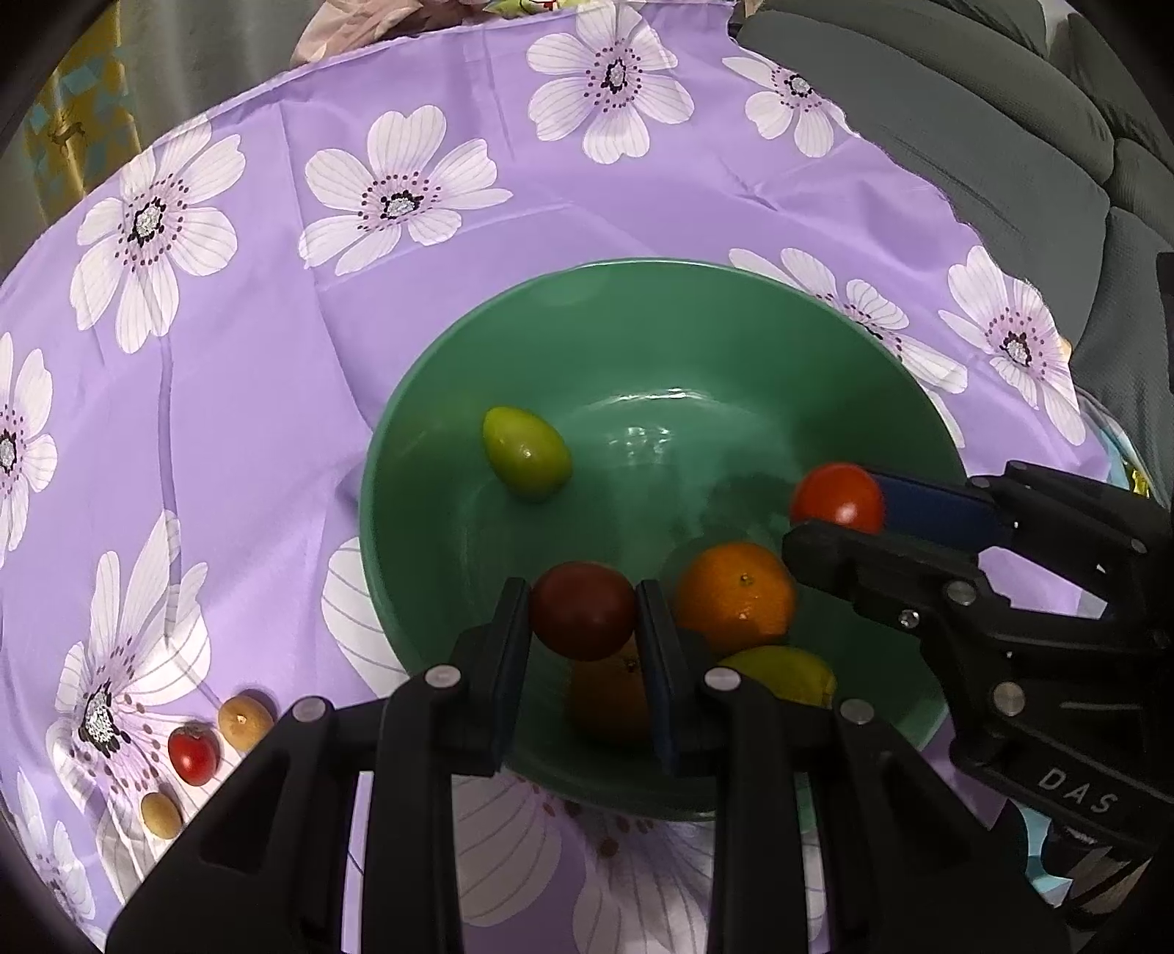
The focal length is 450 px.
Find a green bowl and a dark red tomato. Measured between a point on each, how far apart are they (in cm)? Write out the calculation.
Green bowl: at (695, 389), depth ~ 22.1 cm
Dark red tomato: at (580, 604), depth ~ 10.7 cm
Difference in the image plane ~ 9.4 cm
Depth difference = 22.1 - 10.7 = 11.4 cm
Straight-line distance = sqrt(difference in the image plane**2 + depth difference**2) = sqrt(9.4**2 + 11.4**2) = 14.8 cm
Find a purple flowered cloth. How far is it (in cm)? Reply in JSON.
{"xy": [336, 164], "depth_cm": 33.8}
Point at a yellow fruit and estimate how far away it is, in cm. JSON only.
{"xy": [792, 674], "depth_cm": 11.0}
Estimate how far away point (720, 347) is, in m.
0.205
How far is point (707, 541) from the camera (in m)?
0.193
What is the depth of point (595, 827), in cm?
10.5
